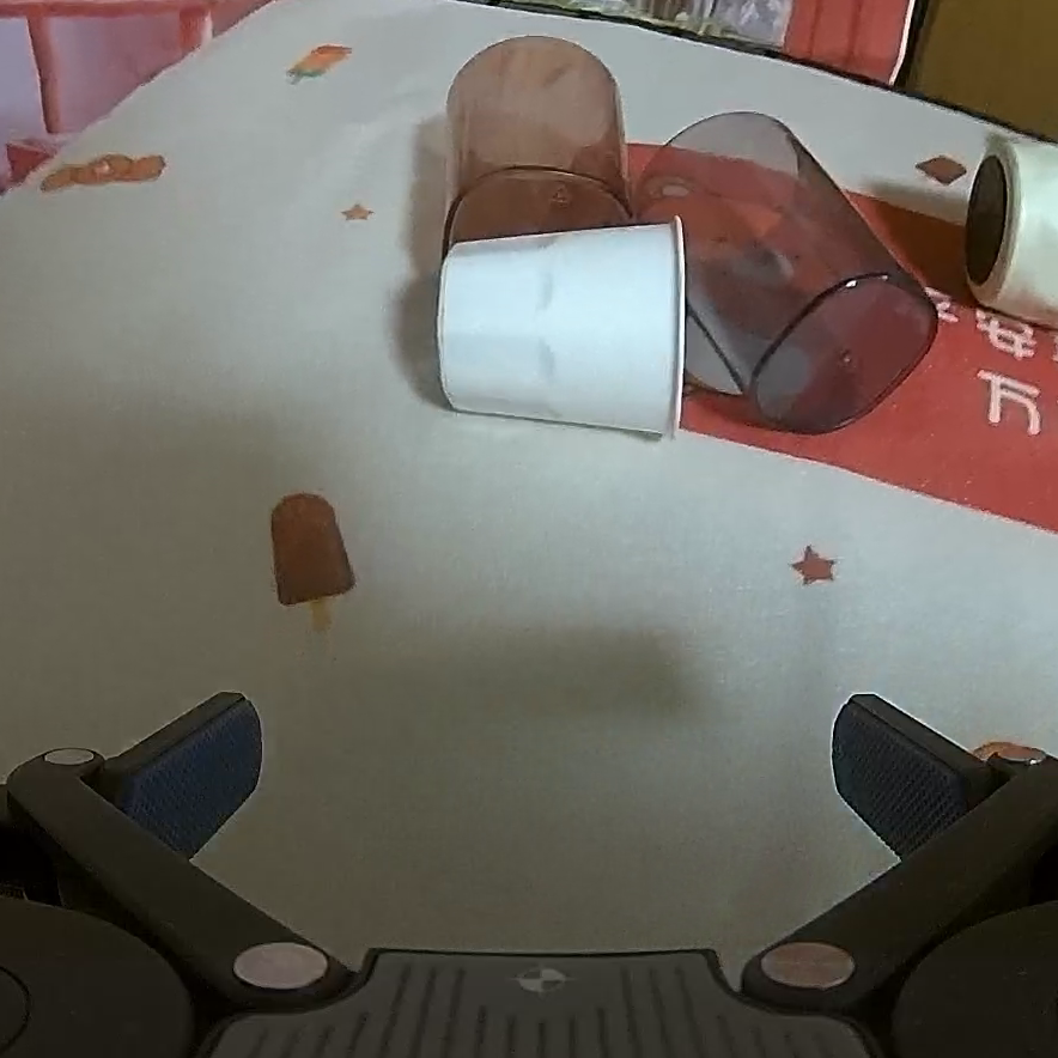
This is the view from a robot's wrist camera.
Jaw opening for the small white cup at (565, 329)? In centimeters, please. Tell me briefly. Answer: The physical width of the small white cup at (565, 329) comes out to 6.6 centimeters.
